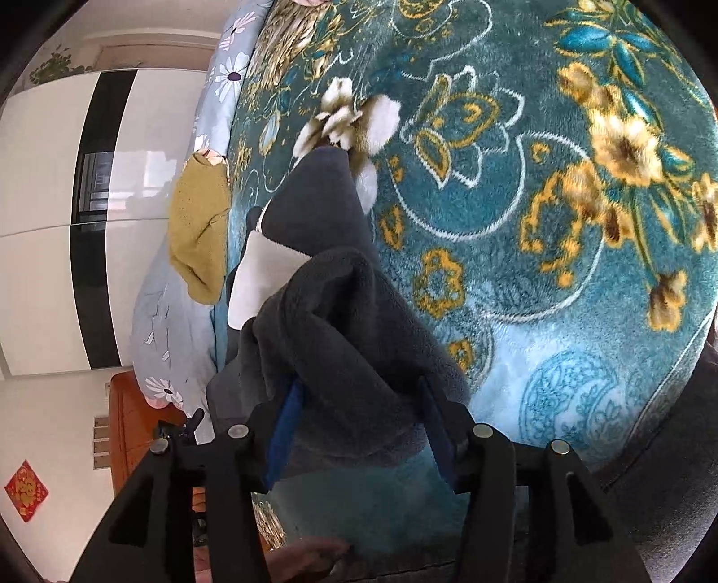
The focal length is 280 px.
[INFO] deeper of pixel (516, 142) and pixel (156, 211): pixel (156, 211)
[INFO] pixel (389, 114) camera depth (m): 0.164
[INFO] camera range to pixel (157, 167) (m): 1.281
